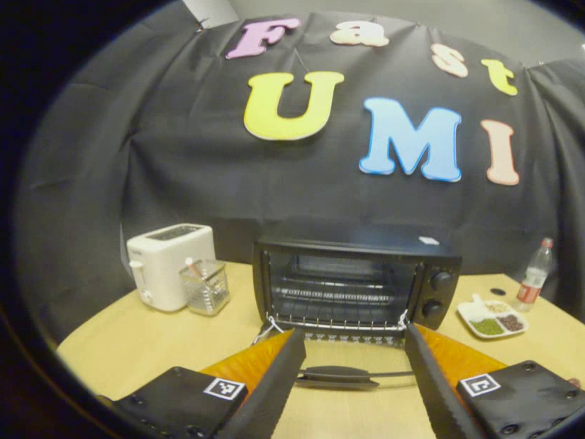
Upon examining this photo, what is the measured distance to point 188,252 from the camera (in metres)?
0.50

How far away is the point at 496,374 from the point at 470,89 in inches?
43.56

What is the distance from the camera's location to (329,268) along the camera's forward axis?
563 mm

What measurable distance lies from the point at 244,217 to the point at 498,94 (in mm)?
1270

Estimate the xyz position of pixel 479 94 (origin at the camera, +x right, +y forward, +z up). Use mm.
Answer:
(744, 577, 652)

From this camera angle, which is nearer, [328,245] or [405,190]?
[328,245]

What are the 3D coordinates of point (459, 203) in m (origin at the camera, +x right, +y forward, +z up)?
(0.585, 0.641, 0.075)

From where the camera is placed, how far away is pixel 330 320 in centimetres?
38.6

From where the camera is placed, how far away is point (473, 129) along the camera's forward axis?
60.9 cm

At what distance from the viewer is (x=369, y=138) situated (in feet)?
2.24

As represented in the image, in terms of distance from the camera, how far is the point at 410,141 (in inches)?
26.12

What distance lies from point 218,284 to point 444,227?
0.74 m

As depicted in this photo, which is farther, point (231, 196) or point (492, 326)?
point (231, 196)

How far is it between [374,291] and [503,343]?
13.50 inches

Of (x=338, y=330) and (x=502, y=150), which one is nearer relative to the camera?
(x=338, y=330)

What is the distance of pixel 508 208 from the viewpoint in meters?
0.59

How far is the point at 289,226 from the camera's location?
509mm

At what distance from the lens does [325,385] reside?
24.0 cm

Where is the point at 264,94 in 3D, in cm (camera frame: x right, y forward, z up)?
(-13.4, 72.3, 52.0)

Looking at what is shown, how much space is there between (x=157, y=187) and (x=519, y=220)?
4.830 feet

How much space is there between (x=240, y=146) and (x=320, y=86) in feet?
1.23
